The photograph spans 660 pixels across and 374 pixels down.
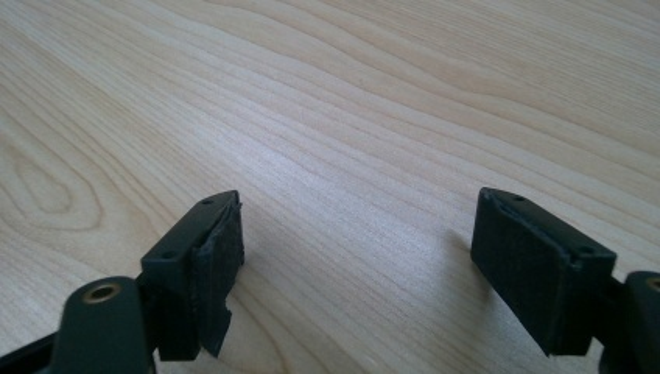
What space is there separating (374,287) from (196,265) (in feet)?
0.182

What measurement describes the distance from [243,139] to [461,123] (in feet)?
0.274

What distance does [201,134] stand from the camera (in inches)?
5.05

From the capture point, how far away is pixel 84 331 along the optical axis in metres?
0.050

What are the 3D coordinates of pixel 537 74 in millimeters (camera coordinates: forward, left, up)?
(144, -89, 48)

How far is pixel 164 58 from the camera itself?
0.149m

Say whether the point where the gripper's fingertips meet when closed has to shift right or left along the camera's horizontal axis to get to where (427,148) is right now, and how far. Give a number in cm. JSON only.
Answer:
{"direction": "right", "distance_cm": 2.7}

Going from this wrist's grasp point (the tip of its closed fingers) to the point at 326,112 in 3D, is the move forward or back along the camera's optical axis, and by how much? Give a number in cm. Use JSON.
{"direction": "forward", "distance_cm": 2.1}

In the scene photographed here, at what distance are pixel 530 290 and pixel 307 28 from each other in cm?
14.1

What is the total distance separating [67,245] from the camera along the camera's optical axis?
107 mm

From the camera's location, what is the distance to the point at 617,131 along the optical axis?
5.03 inches

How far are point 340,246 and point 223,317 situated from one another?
4.3 cm

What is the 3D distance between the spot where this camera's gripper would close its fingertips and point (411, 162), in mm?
28

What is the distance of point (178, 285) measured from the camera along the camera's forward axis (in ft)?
0.200

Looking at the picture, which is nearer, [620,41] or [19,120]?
[19,120]

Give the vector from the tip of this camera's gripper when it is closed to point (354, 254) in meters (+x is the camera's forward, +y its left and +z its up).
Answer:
(-0.007, 0.001, -0.015)

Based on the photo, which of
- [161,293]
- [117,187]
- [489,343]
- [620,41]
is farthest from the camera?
[620,41]

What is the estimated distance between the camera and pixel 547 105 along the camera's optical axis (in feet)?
0.443

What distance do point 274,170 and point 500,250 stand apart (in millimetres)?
76

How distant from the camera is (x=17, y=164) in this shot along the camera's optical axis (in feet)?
0.401

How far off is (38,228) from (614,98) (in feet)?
0.716

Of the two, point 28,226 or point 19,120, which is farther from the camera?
point 19,120

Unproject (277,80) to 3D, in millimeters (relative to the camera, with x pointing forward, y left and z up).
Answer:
(142, 22, 45)

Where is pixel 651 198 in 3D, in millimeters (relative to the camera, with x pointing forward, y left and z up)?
(113, -109, -4)

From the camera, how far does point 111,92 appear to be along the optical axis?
139 millimetres

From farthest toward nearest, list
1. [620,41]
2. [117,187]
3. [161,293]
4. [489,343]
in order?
[620,41], [117,187], [489,343], [161,293]

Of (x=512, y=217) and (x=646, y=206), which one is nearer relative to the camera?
(x=512, y=217)
